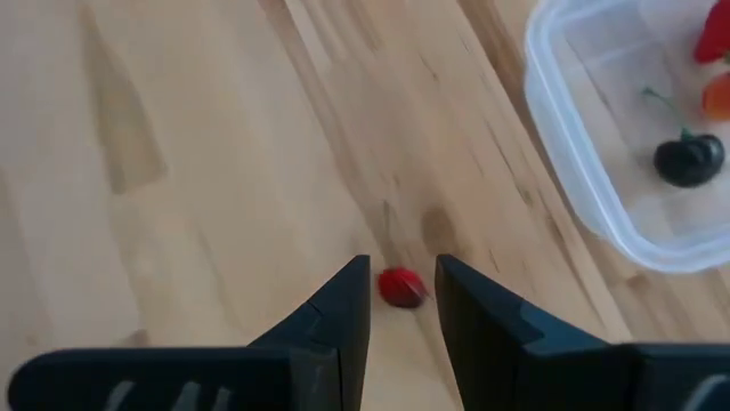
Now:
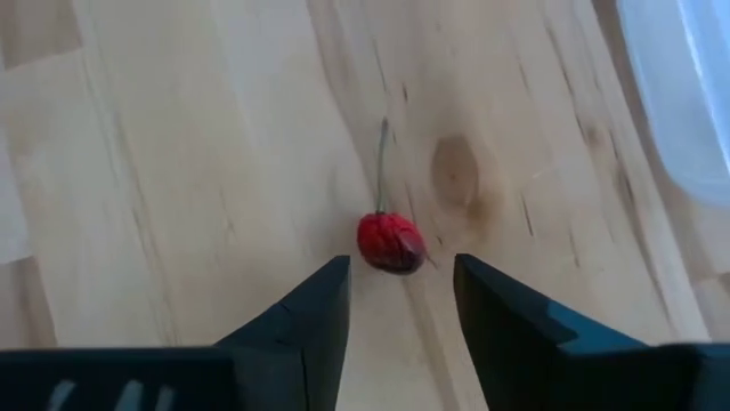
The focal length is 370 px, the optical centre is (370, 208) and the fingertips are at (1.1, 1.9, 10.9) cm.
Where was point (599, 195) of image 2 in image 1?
[539, 237]
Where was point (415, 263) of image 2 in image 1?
[421, 301]
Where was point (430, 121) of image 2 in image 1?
[417, 199]
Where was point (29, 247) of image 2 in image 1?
[140, 324]
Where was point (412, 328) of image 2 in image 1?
[423, 346]
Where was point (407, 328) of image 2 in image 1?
[420, 346]
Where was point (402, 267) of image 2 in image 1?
[412, 305]
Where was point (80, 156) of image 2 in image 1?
[172, 251]
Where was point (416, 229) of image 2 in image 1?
[418, 276]
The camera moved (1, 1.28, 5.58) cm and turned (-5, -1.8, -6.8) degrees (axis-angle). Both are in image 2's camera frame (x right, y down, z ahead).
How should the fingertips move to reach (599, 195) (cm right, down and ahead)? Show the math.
In image 1: (539, 237)
Lens distortion: small
Without the rotation = (539, 237) rotated by (5, 1.8, 6.8) degrees = (549, 226)
Disparity in x = 549 - 599 = -50 px
Pixels from centre = 549 - 370 = 179 px
Depth = (focal length × move right - pixels from centre × move ahead) / disparity = (370 × 1 - 179 × 5.58) / (-50) = (370 - 998.82) / (-50) = -628.82 / (-50) = 12.6 cm
Right of the camera = (x - centre x) × depth / focal length = (599 - 370) × 12.6 / 370 = 7.8 cm
Down from the camera = (y - centre y) × depth / focal length = (195 - 208) × 12.6 / 370 = -0.4 cm
Offset = (right, down, depth) - fingertips = (7.8, -0.4, 12.6) - (1.1, 1.9, 10.9) = (6.7, -2.3, 1.7) cm
If I closed now, would that point be between the fingertips? no
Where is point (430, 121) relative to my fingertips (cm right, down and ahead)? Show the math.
In image 1: (417, 199)
Lens distortion: small
Without the rotation = (417, 199) rotated by (5, 1.8, 6.8) degrees = (432, 173)
Disparity in y = 173 - 121 = 52 px
Pixels from centre = 173 - 208 = -35 px
Depth = (focal length × move down - pixels from centre × move ahead) / disparity = (370 × 1.28 - (-35) × 5.58) / 52 = (473.6 - (-195.3)) / 52 = 668.9 / 52 = 12.9 cm
Right of the camera = (x - centre x) × depth / focal length = (430 - 370) × 12.9 / 370 = 2.1 cm
Down from the camera = (y - centre y) × depth / focal length = (121 - 208) × 12.9 / 370 = -3.0 cm
Offset = (right, down, depth) - fingertips = (2.1, -3.0, 12.9) - (1.1, 1.9, 10.9) = (1.0, -4.9, 2.0) cm
If I closed now, would that point be between the fingertips? no
